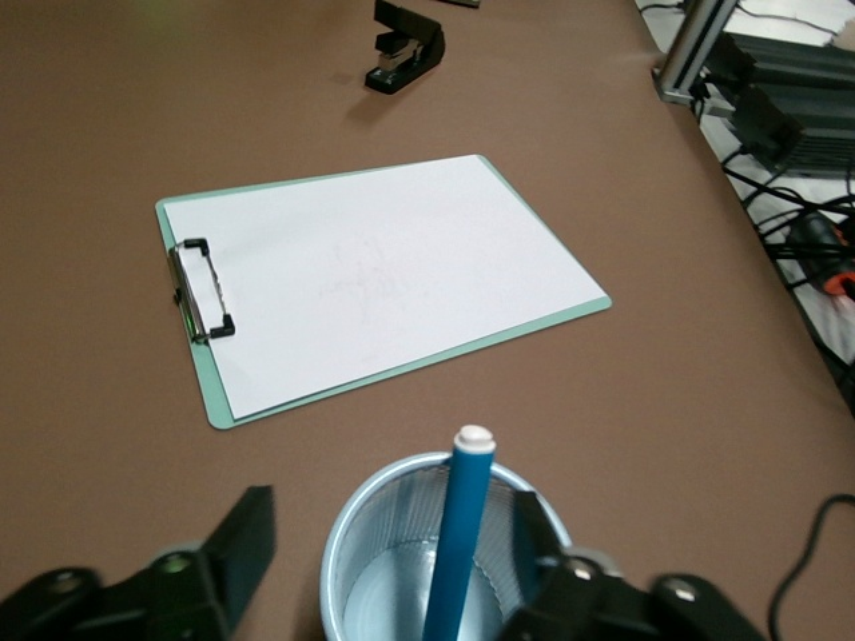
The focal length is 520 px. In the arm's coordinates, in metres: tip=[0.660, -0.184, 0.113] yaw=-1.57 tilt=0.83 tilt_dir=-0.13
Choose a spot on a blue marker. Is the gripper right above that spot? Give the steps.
Blue marker: at (454, 548)
Where the gripper would land: (378, 586)
Error right in the image ≈ 0.024 m
Error up in the image ≈ 0.000 m
Image right, in the arm's axes = (cos(yaw), sin(yaw)) = (cos(-1.57), sin(-1.57)) = (0.001, -1.000)
Image up, in the arm's axes = (-sin(yaw), cos(yaw)) = (1.000, 0.001)
Move = error right × image right + error up × image up = 0.024 × (0.001, -1.000) + 0.000 × (1.000, 0.001) = (0.000, -0.024) m
Target = tip + move = (0.660, -0.184) + (0.000, -0.024) = (0.660, -0.208) m
Length of the move = √(0.000² + (-0.024)²) = 0.024 m
Lined up (within 0.02 m)? 0.024 ≥ 0.02, so no
